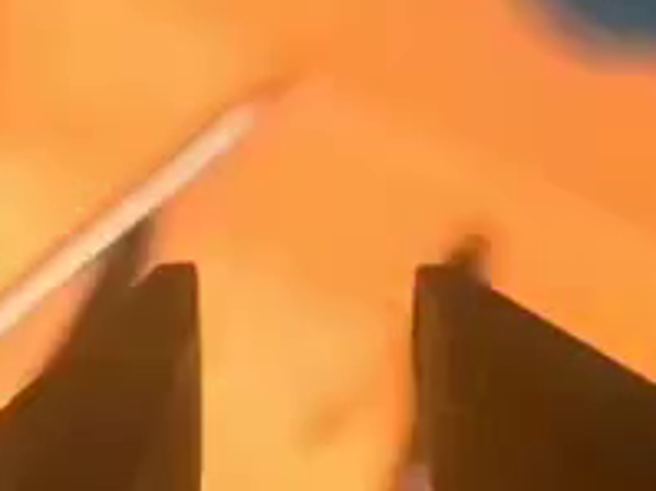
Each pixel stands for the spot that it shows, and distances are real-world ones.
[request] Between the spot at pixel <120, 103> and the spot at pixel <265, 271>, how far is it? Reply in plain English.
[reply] My estimate is 59 mm.
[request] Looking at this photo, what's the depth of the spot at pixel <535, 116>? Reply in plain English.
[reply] Its depth is about 274 mm.
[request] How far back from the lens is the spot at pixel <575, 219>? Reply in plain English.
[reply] 287 mm.
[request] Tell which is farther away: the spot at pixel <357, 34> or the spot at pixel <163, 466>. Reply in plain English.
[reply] It's the spot at pixel <357, 34>.
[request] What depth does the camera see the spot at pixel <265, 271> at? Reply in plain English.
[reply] The depth is 287 mm.
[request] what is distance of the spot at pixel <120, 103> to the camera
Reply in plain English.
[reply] It's 265 mm away.
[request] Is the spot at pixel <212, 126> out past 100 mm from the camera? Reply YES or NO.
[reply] YES
